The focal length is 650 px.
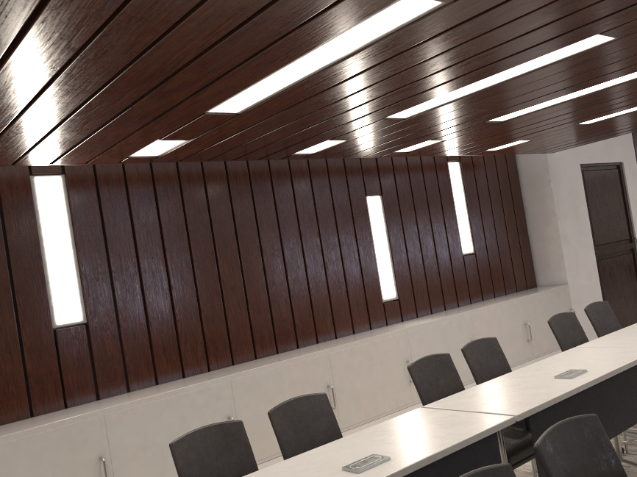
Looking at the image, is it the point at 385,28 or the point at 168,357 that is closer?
the point at 385,28

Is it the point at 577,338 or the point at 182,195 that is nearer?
the point at 577,338

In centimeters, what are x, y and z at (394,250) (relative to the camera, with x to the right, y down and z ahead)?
(77, 12, 656)

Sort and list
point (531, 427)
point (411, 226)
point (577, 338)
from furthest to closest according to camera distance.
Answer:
point (411, 226) > point (577, 338) > point (531, 427)

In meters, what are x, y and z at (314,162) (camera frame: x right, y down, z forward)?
(-0.04, -0.70, 6.06)

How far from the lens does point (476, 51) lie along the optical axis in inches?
121

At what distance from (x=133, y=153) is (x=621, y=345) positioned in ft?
10.8

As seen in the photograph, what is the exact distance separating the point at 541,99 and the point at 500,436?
2371 millimetres

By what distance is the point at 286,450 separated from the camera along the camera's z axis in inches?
124

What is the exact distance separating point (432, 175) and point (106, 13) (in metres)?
5.35

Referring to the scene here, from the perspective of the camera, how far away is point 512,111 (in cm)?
469

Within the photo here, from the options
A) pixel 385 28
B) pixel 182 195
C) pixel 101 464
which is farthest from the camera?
pixel 182 195

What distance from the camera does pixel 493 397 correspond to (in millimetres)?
3283

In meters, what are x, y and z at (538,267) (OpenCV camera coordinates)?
(2.72, 0.36, 8.01)

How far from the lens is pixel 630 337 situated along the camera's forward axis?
14.1 feet

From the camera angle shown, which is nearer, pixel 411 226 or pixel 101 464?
pixel 101 464

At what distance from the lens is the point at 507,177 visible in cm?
791

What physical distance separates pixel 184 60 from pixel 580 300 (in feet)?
21.6

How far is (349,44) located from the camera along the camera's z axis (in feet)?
8.95

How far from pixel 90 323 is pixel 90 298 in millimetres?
176

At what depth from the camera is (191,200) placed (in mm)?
5231

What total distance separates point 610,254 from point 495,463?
6555 millimetres

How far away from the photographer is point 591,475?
6.96 ft
